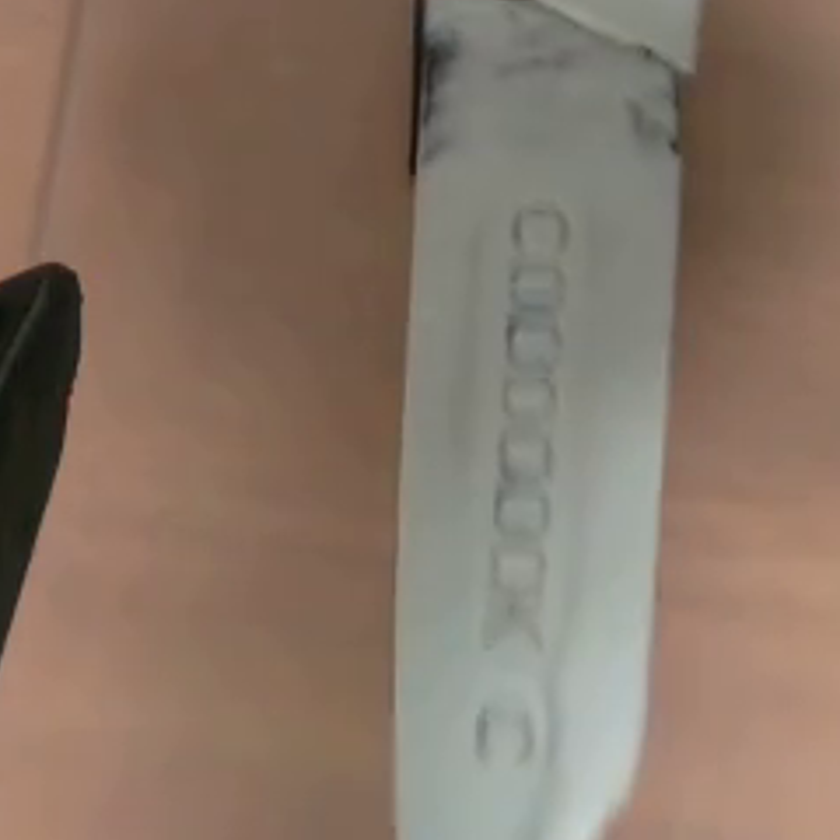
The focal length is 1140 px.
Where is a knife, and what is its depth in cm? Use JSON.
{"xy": [551, 71], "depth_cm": 19.1}
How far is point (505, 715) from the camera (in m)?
0.181
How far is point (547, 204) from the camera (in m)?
0.189
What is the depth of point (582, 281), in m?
0.189
